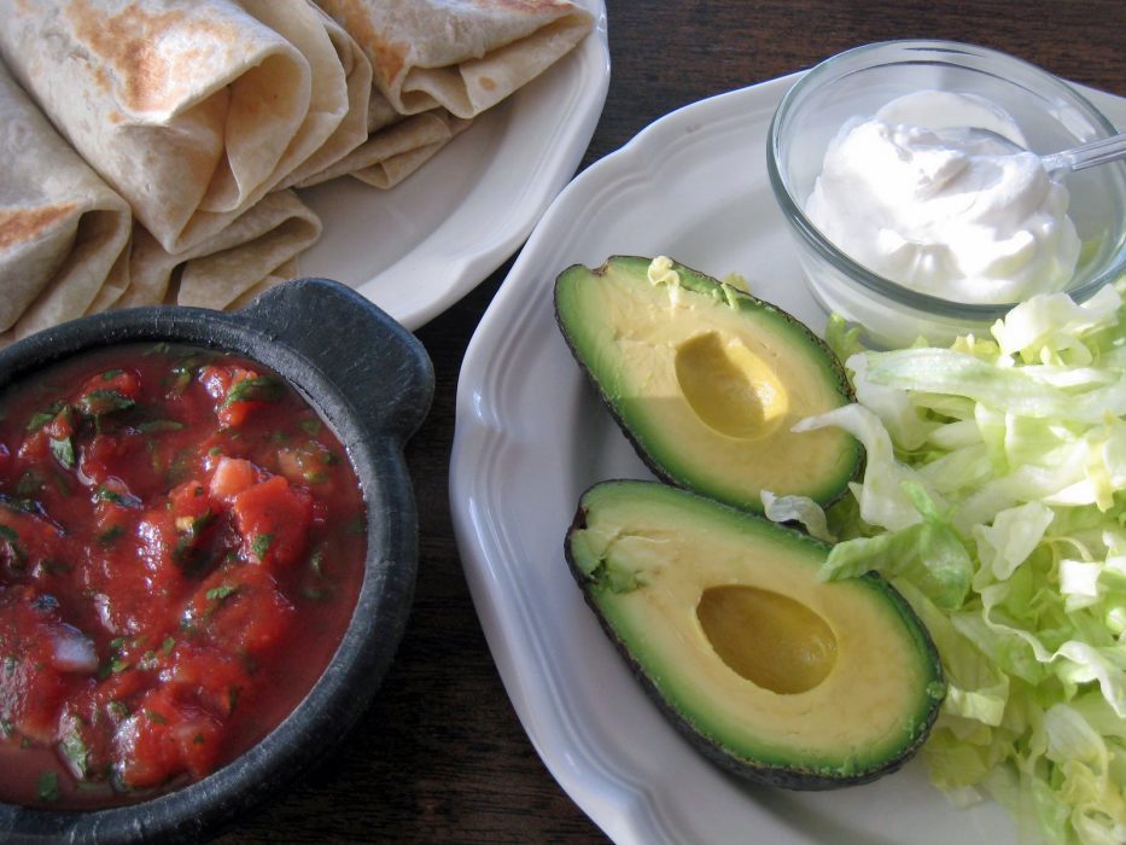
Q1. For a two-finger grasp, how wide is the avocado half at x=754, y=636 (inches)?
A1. 2.2 in

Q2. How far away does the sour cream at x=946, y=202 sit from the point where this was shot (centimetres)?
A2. 42.6 cm

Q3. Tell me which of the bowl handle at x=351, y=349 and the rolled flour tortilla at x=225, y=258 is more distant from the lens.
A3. The rolled flour tortilla

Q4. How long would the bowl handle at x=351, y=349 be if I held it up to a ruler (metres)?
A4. 0.048 m

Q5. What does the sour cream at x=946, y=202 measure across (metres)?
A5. 0.076 m

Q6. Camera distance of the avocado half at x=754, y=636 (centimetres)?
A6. 37.9 cm

